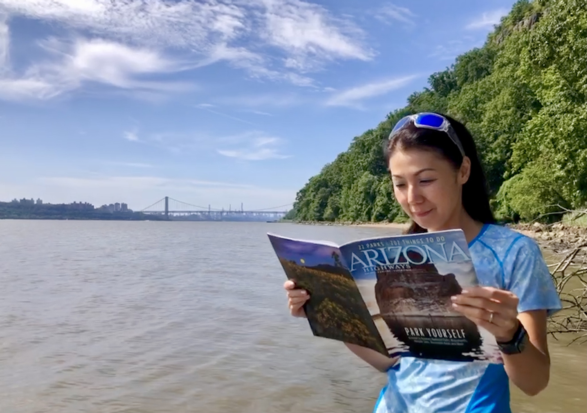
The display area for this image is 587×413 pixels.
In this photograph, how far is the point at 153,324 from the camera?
8.04 m

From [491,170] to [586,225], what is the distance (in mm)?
19008

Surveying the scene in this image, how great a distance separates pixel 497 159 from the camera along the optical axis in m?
32.8

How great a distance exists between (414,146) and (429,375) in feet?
2.10

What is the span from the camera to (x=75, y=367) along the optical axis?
5684 mm

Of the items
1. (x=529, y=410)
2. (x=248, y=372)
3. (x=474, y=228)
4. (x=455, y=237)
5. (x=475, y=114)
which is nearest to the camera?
(x=455, y=237)

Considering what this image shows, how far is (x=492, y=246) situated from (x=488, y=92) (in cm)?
4150

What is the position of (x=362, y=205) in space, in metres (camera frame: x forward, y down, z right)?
(69.94, -0.18, 9.21)

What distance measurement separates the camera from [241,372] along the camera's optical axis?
217 inches

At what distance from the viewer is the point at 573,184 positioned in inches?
744

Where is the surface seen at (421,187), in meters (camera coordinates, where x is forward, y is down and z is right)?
(1.49, -0.05, 0.36)

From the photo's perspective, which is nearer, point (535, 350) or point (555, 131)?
point (535, 350)

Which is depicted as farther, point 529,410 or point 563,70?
point 563,70

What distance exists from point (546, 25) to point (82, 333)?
15.8m

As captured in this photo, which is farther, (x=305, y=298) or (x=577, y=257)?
(x=577, y=257)

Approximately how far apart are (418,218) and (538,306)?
40 centimetres

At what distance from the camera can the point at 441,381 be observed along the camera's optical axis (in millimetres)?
1411

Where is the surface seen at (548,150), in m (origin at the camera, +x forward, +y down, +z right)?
(19.86, -2.11, 9.64)

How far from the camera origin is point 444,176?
1492 millimetres

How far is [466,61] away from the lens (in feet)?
186

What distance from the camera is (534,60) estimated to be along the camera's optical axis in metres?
17.8

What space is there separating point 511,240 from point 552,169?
2192cm

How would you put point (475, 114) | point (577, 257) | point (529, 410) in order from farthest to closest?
point (475, 114)
point (577, 257)
point (529, 410)
